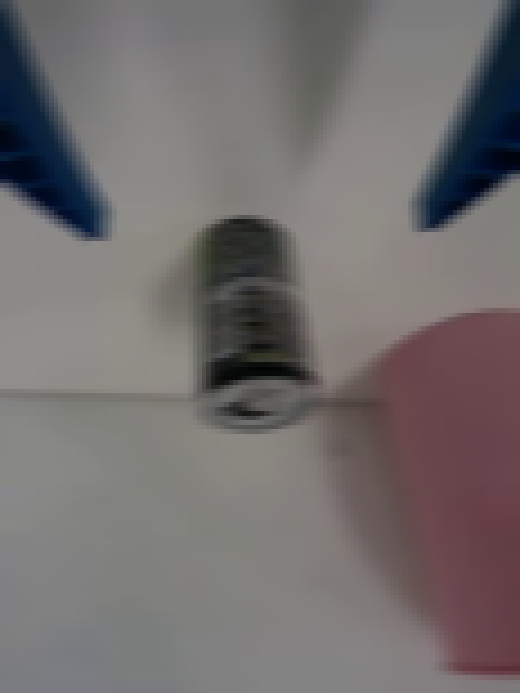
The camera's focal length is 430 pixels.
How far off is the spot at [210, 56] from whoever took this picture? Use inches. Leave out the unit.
6.5
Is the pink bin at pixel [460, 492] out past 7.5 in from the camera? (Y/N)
Y
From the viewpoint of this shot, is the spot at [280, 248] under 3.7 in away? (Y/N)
N
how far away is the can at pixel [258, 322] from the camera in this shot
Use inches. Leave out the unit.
7.5
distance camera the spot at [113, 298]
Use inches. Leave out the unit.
10.8
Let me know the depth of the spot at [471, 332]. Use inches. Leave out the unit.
12.7
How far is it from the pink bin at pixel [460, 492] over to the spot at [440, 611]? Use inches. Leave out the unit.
3.3
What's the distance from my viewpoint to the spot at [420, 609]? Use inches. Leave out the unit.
13.6
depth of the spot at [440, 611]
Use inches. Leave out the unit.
11.2
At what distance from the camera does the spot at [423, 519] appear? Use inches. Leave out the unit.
12.0
